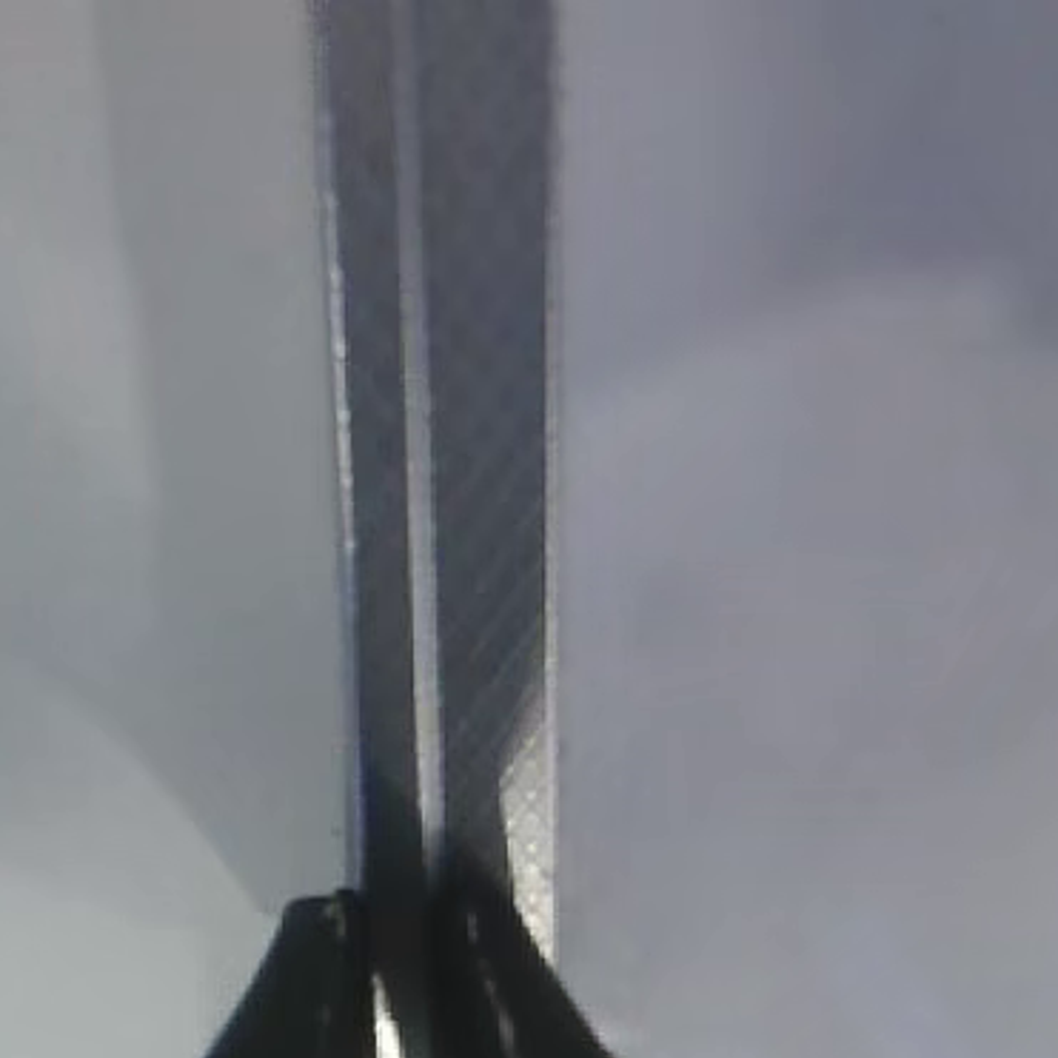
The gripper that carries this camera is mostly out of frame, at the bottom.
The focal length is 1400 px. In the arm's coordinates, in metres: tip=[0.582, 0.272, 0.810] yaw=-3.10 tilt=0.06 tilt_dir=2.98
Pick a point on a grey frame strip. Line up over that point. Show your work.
Grey frame strip: at (474, 429)
Spot straight below the gripper: (407, 1045)
Error right in the image ≈ 0.004 m
Error up in the image ≈ 0.054 m
Image right, in the arm's axes = (cos(yaw), sin(yaw)) = (cos(-3.10), sin(-3.10)) = (-0.999, -0.042)
Image up, in the arm's axes = (-sin(yaw), cos(yaw)) = (0.042, -0.999)
Move = error right * image right + error up * image up = 0.004 * (-0.999, -0.042) + 0.054 * (0.042, -0.999) = (-0.002, -0.054) m
Target = tip + move = (0.582, 0.272) + (-0.002, -0.054) = (0.580, 0.218) m
Length of the move = sqrt((-0.002)^2 + (-0.054)^2) = 0.054 m
Lined up to begin with (within 0.02 m)? 0.054 >= 0.02, so no
